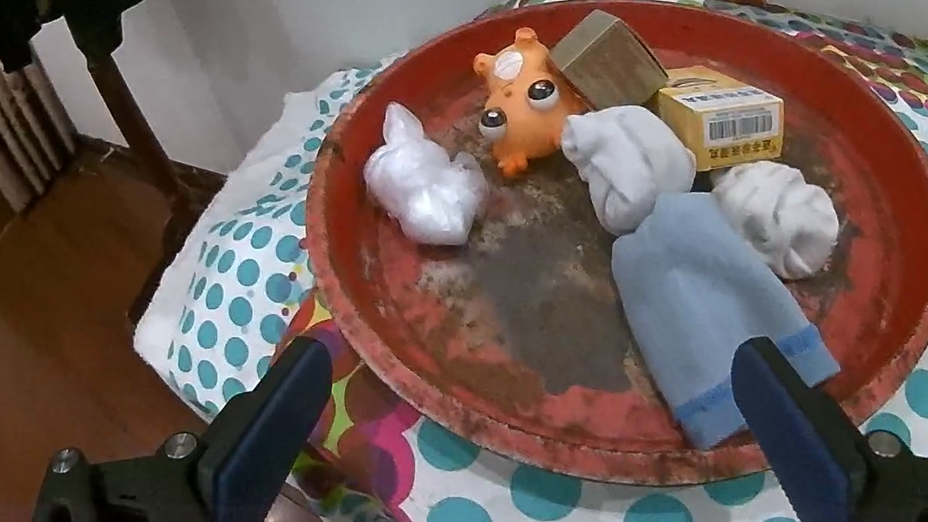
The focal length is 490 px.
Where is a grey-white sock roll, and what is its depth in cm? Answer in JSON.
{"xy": [629, 163], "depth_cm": 19.9}
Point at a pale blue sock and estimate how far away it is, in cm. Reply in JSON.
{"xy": [707, 297], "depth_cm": 16.2}
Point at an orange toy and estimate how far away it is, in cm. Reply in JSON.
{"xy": [522, 120], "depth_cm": 24.6}
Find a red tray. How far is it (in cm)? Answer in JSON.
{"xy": [919, 297], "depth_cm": 15.5}
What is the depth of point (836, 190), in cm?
23.9
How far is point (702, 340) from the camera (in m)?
0.158
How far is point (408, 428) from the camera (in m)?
0.168
